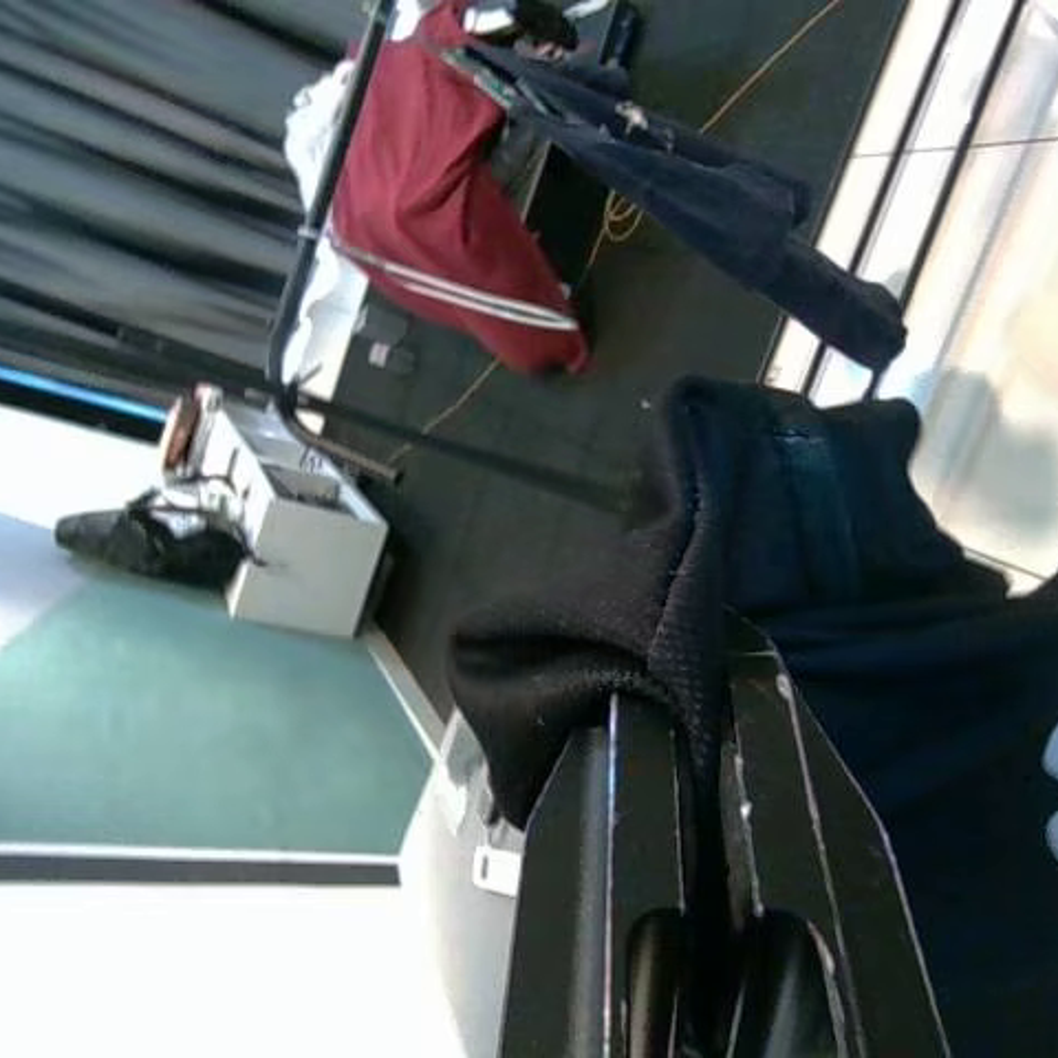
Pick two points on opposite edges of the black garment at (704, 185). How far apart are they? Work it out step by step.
Actual size ≈ 45.8 cm
Edges: (536, 62), (905, 331)
Apparent size = √((905 − 536)² + (331 − 62)²) = 457 px
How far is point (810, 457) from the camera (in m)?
0.125
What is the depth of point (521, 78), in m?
0.853
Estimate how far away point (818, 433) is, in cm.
12.9
